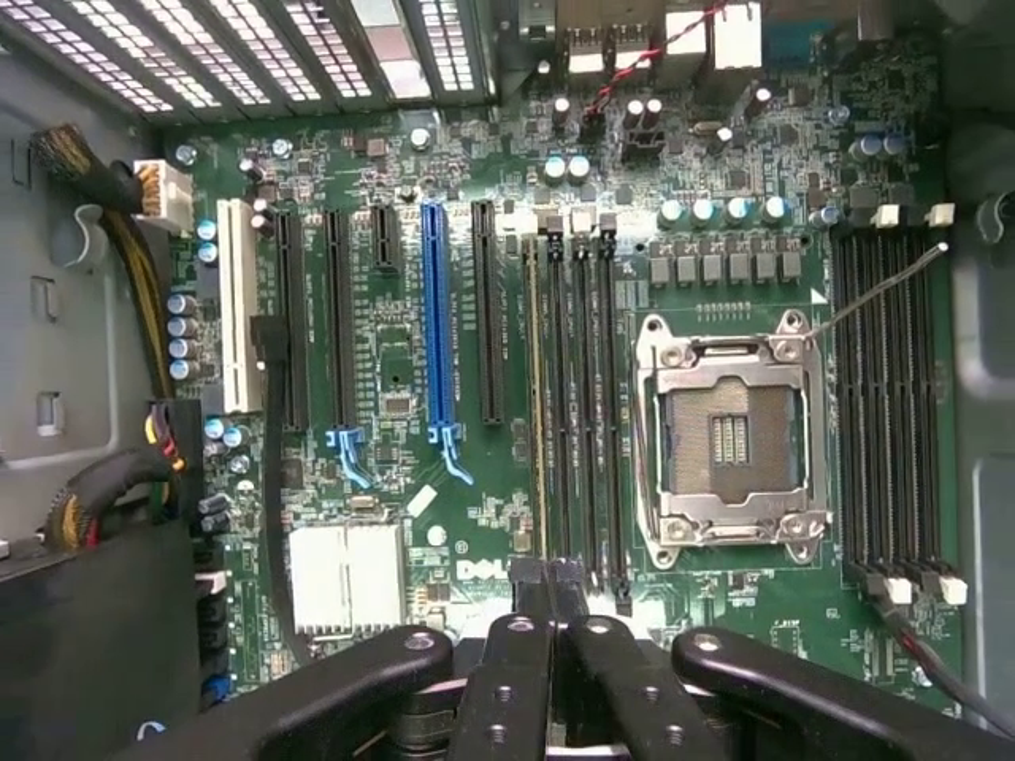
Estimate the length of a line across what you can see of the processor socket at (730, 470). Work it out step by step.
Physical span: about 8.4 cm
Endpoints: (726, 337), (733, 545)
Apparent span = sqrt((733 - 726)^2 + (545 - 337)^2) = 208 px
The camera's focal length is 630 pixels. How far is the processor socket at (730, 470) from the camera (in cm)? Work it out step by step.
Depth = focal length * physical span / apparent span = 630 * 8.4 / 208 = 25.4 cm
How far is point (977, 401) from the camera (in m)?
0.242
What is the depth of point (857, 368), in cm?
25.0
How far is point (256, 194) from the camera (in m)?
0.263
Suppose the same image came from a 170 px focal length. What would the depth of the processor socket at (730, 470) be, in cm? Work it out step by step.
Depth = focal length * physical span / apparent span = 170 * 8.4 / 208 = 6.9 cm
